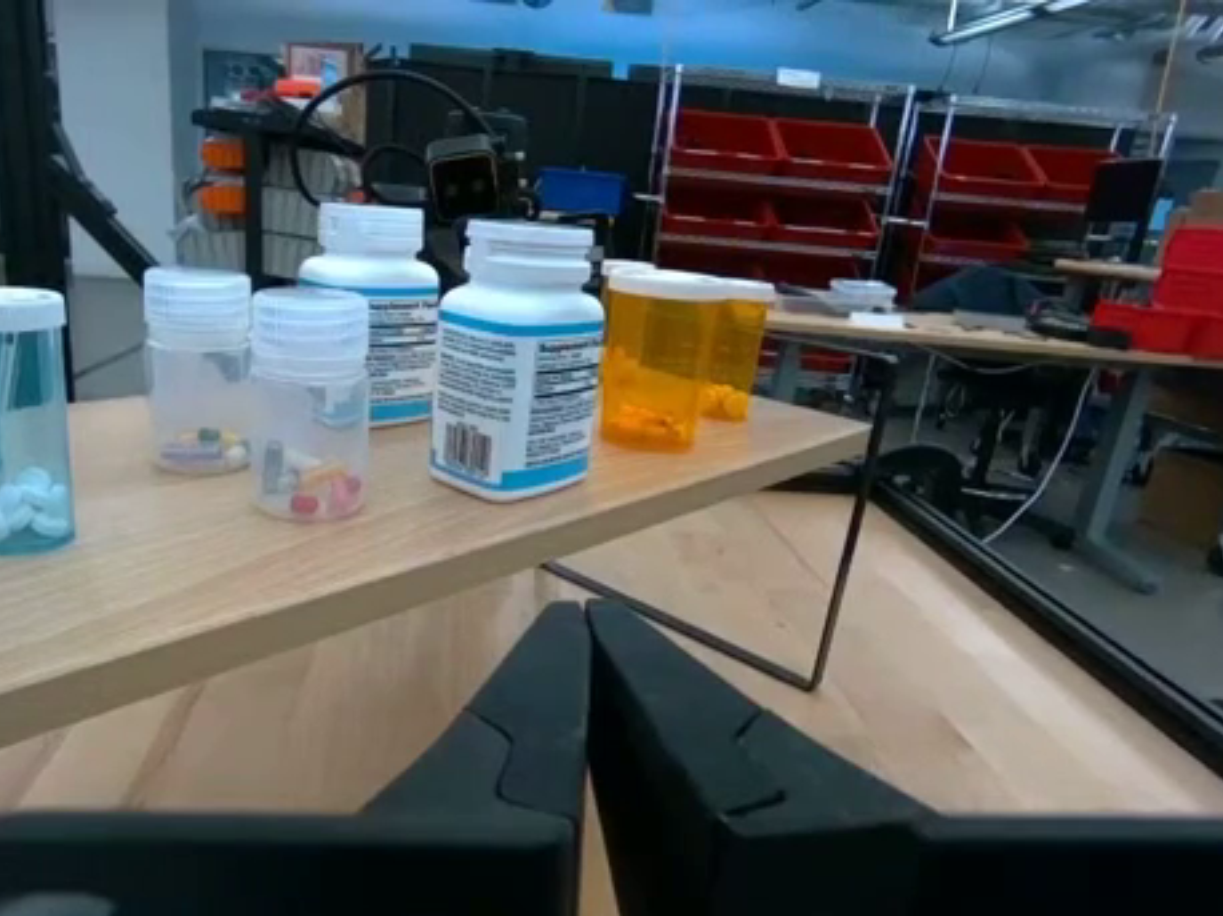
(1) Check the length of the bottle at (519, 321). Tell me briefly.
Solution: That's around 81 mm.
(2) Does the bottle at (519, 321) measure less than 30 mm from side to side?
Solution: nope
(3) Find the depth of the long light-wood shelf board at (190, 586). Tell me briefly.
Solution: Depth: 195 mm.
